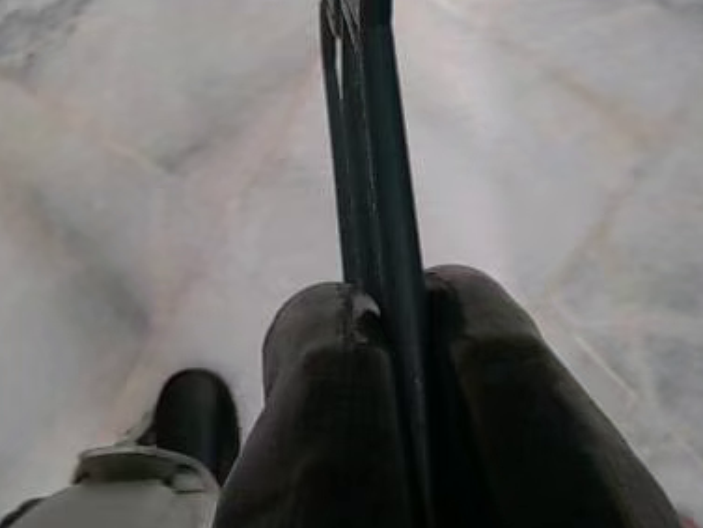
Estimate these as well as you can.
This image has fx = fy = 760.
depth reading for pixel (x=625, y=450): 6.7 cm
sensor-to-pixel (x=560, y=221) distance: 66.8 cm
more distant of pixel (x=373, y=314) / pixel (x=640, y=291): Pixel (x=640, y=291)
